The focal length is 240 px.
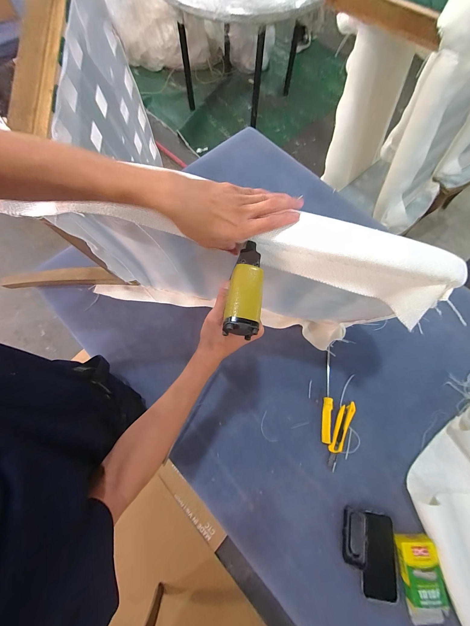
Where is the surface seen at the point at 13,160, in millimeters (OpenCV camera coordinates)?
(-219, -151, 236)

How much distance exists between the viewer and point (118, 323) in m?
0.725

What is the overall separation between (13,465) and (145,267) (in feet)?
1.413

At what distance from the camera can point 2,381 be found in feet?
0.756

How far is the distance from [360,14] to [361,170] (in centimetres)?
59.5

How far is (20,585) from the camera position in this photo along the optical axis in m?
0.182

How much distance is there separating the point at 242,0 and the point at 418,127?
1.287m

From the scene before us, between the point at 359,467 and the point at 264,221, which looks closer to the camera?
the point at 264,221

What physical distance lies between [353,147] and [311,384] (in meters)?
1.156

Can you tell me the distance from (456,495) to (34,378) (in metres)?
0.943

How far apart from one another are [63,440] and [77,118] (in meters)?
0.510

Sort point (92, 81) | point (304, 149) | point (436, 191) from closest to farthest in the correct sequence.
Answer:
point (92, 81) → point (436, 191) → point (304, 149)

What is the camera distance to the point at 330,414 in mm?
640

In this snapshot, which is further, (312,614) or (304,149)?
(304,149)

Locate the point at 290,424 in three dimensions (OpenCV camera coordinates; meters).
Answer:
(0.150, 0.300, 0.642)

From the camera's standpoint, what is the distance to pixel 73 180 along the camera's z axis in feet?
0.820

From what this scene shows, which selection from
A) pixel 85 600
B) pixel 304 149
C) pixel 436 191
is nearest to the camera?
pixel 85 600

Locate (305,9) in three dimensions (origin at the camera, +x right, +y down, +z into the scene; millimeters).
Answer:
(405, -1751, 1374)

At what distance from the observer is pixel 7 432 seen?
0.684 ft

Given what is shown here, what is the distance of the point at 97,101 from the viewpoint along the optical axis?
0.480 m

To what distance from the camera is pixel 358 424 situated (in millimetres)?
661

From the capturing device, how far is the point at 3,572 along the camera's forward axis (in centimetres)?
17.2

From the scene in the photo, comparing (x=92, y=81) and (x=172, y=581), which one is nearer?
(x=92, y=81)
